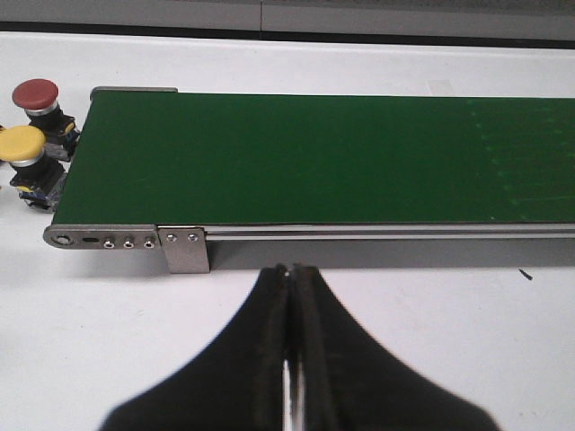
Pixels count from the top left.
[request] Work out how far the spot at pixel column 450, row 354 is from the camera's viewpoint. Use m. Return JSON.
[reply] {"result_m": 0.356}
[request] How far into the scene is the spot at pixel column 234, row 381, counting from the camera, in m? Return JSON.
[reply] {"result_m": 0.064}
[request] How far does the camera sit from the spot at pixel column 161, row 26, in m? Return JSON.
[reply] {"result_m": 0.583}
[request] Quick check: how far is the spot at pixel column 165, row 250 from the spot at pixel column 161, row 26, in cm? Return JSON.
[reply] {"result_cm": 36.1}
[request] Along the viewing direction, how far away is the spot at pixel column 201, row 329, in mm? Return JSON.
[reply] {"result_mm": 355}
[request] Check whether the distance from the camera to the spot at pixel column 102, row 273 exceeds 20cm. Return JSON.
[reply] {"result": true}
